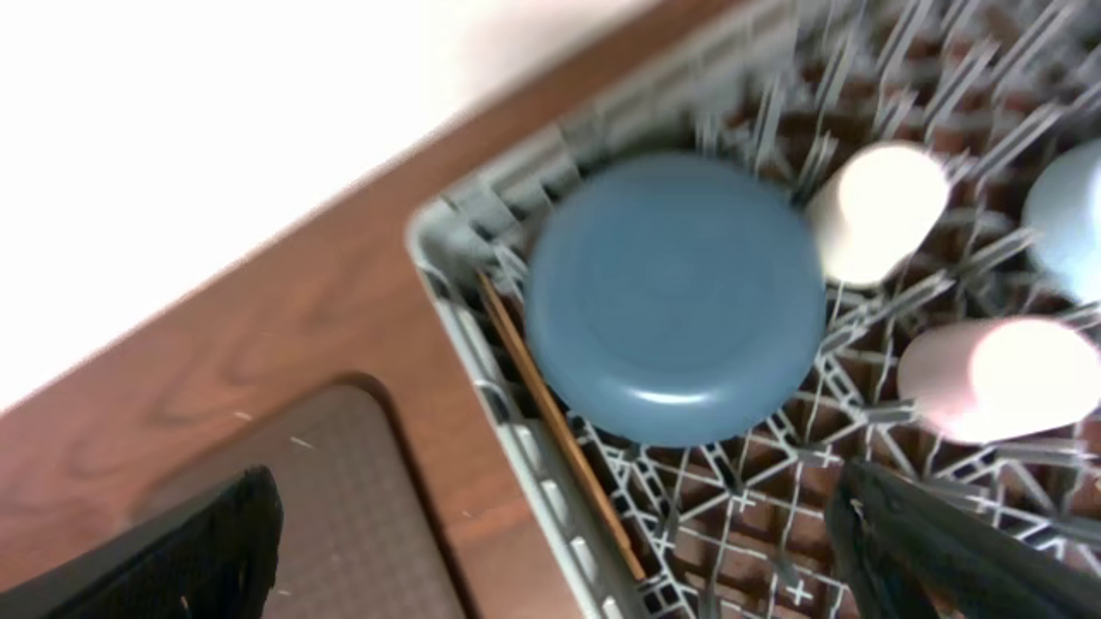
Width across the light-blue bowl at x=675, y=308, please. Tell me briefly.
roughly 18.0 centimeters
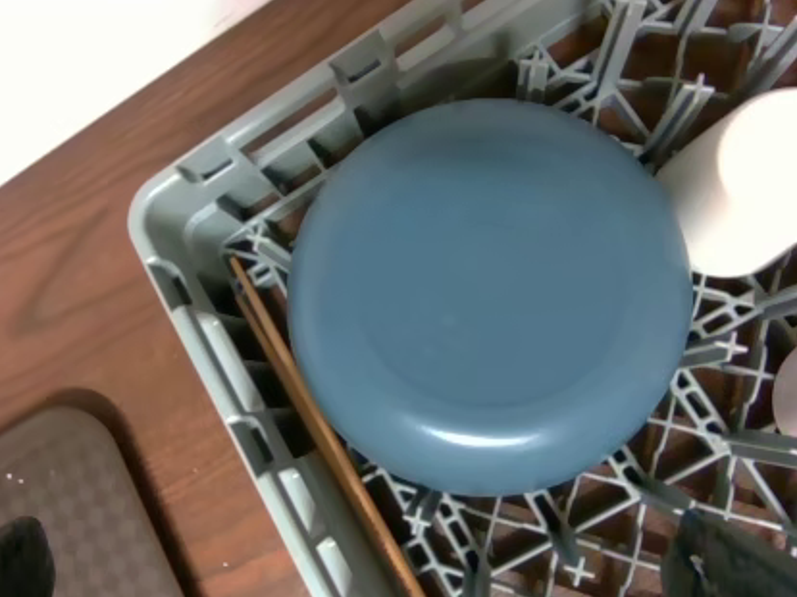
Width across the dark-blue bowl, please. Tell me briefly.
roughly 17.9 centimeters
